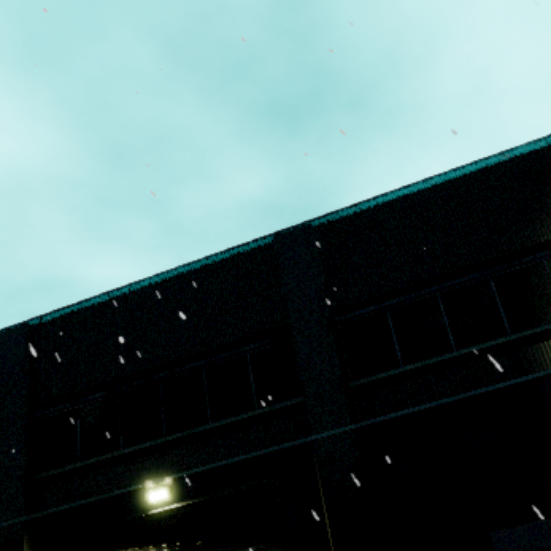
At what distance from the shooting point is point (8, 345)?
47.6ft

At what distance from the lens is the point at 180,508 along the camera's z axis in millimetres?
11255

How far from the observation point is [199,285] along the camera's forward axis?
13.2m

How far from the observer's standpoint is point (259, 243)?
12812 millimetres

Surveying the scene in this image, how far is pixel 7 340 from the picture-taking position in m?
14.6

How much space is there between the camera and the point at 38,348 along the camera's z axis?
14.4 metres
